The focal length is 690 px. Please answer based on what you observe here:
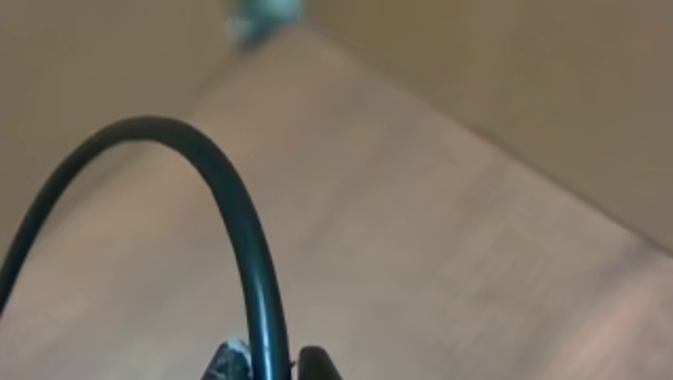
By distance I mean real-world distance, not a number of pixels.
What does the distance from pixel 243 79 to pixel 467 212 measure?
0.804 feet

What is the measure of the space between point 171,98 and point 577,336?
39.1cm

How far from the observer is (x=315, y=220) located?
580mm

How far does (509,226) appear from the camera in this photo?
0.571 meters

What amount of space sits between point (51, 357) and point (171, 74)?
255mm

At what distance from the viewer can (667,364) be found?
1.694 feet

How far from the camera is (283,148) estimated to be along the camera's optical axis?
61.5 centimetres

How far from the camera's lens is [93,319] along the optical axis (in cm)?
54.4

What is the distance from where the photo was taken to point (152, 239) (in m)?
0.576

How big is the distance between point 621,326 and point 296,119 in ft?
1.026

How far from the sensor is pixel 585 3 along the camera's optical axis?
43.3 cm

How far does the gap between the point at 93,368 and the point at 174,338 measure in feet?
0.211

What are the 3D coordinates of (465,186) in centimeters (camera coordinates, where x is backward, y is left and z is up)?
(-58.9, -10.8, 0.4)

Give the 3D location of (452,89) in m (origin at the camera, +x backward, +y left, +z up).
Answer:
(-0.595, -0.099, 0.087)

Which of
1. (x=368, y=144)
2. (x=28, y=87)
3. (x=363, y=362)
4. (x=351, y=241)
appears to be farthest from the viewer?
(x=368, y=144)

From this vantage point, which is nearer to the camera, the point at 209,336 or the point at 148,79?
the point at 209,336

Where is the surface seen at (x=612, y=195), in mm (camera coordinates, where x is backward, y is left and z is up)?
(-553, -215, -3)

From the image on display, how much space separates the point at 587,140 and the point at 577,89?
49 millimetres

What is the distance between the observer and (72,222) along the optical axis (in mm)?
587

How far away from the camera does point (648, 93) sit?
455mm

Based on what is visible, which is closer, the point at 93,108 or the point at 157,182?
the point at 93,108

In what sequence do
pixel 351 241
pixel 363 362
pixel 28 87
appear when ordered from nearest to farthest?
pixel 28 87 → pixel 363 362 → pixel 351 241

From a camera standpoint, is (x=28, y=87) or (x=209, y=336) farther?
(x=209, y=336)
